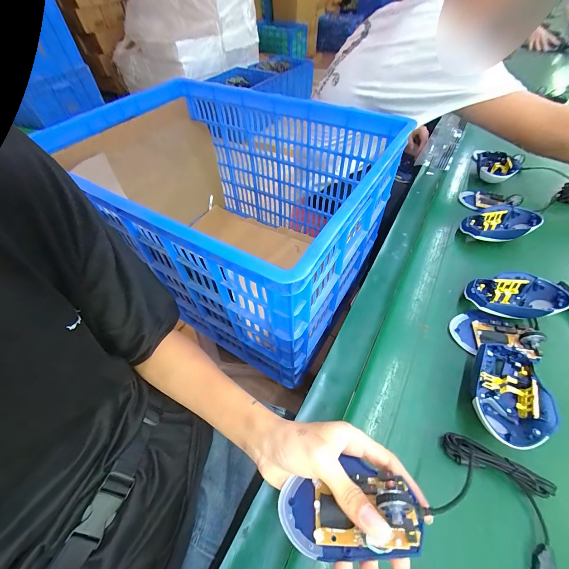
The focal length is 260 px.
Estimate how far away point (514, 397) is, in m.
0.287
